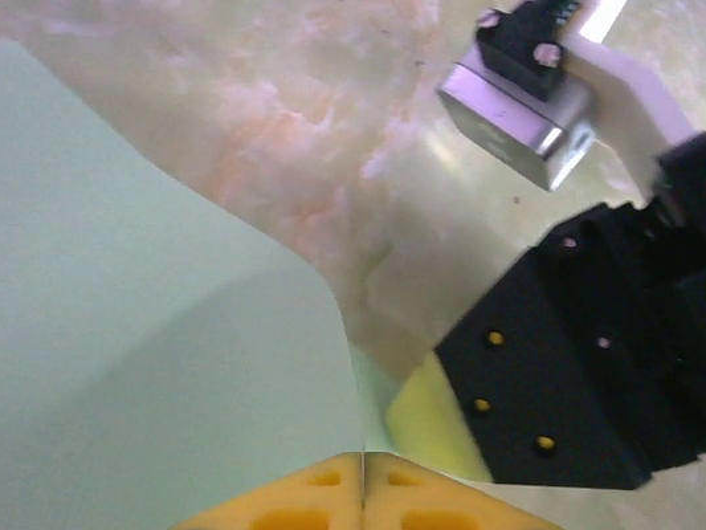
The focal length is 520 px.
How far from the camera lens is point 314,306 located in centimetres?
16.7

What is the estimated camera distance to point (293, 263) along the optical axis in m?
0.170

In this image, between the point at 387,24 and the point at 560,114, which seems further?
the point at 387,24

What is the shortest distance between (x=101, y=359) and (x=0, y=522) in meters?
0.042

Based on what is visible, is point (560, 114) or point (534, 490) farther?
point (534, 490)

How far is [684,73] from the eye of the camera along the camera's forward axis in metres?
0.322

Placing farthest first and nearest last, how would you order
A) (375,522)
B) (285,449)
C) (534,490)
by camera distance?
(534,490) → (285,449) → (375,522)

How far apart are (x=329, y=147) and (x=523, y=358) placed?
0.350 ft

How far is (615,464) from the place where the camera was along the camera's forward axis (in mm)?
113

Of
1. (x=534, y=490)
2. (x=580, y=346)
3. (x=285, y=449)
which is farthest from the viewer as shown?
(x=534, y=490)

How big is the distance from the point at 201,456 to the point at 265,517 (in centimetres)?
7.7

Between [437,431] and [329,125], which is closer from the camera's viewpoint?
[437,431]

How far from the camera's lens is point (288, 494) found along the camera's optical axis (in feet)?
0.239

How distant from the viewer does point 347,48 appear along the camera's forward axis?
0.213 meters

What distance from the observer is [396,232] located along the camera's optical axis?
0.191m

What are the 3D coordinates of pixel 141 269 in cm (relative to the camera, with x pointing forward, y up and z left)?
(14.9, -0.1, 6.1)

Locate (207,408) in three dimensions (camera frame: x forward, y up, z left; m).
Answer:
(0.143, -0.040, 0.040)

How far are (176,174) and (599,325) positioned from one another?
0.422ft

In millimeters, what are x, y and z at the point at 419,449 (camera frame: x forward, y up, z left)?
(147, -53, -19)

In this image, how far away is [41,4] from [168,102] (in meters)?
0.047

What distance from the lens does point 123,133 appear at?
0.162 metres

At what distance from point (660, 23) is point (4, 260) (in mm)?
378

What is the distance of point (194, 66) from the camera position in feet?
0.592
